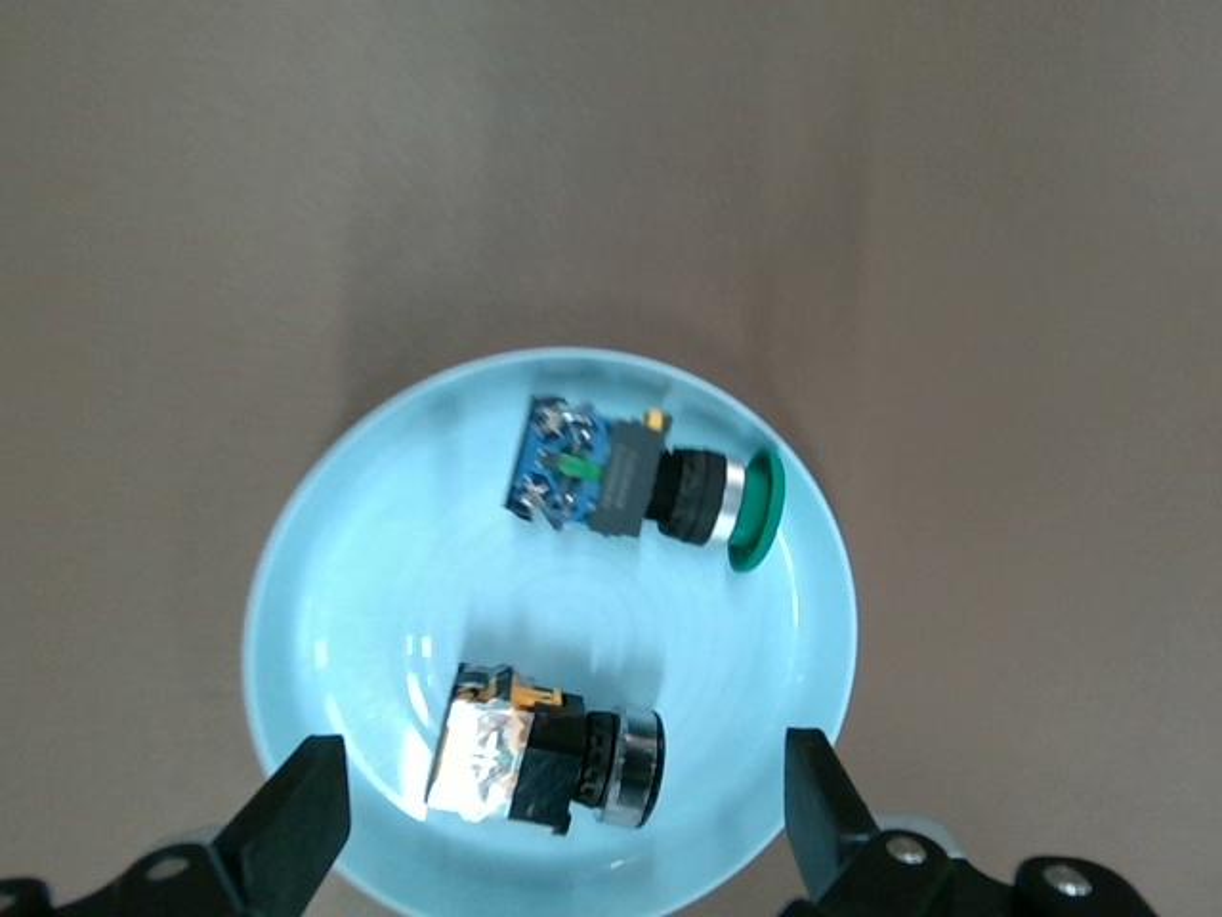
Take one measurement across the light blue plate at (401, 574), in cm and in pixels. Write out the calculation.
Physical size ≈ 18.3 cm
Opposite edges: (247, 633), (854, 633)
Apparent size = 854 - 247 = 607 px
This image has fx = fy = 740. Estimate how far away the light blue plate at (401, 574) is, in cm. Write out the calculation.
Depth = focal length · physical size / apparent size = 740 · 18.3 / 607 = 22.3 cm
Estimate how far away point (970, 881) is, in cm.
10.3
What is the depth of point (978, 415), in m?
0.257
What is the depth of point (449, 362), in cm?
22.8
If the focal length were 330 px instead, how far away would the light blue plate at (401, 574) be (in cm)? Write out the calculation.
Depth = focal length · physical size / apparent size = 330 · 18.3 / 607 = 9.9 cm
